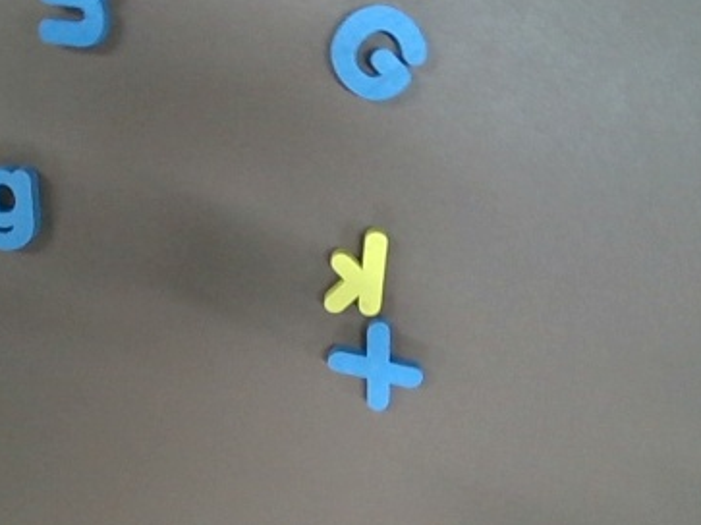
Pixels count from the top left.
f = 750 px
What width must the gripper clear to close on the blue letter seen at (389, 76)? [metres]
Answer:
Approximately 0.030 metres.
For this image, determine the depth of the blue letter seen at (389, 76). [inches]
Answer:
Approximately 10.4 inches.
